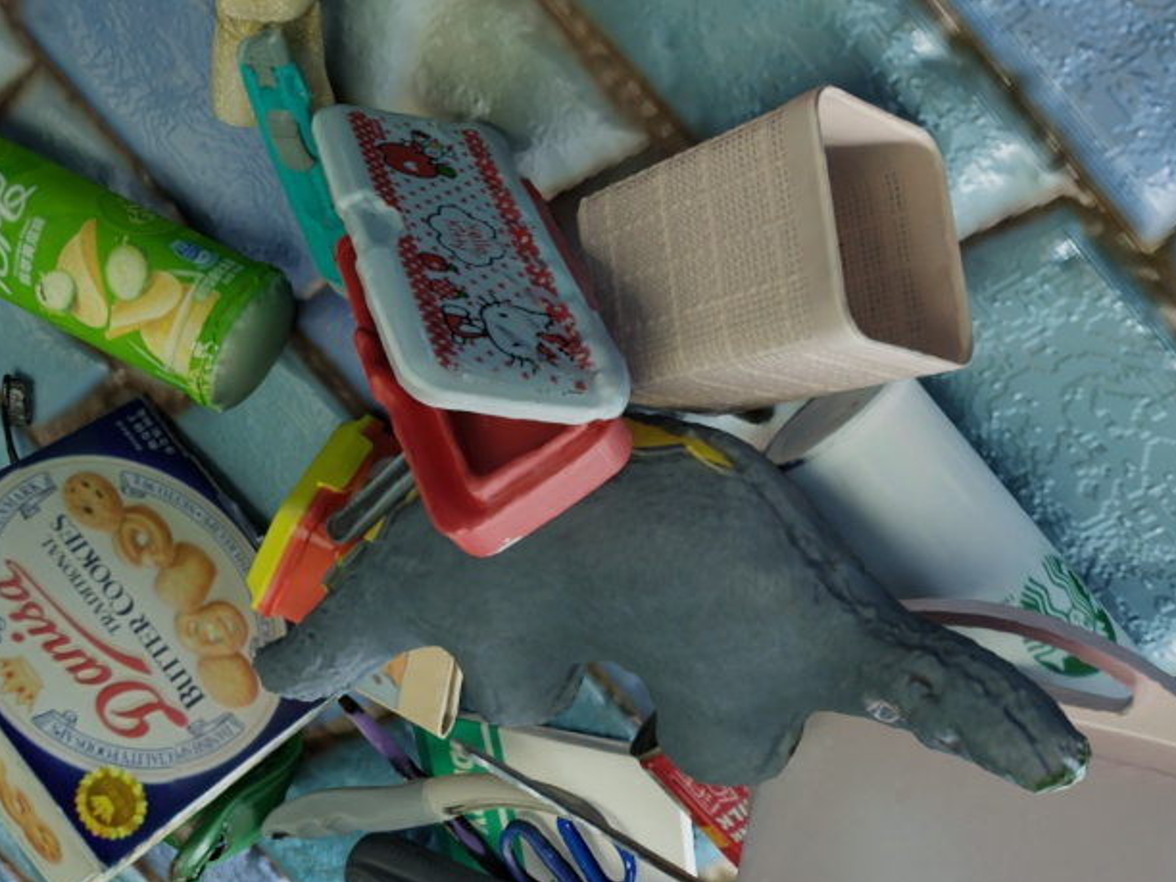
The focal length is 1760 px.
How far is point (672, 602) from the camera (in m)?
0.625
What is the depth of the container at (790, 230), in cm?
63.2
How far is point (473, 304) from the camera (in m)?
0.593
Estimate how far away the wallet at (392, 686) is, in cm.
88.0
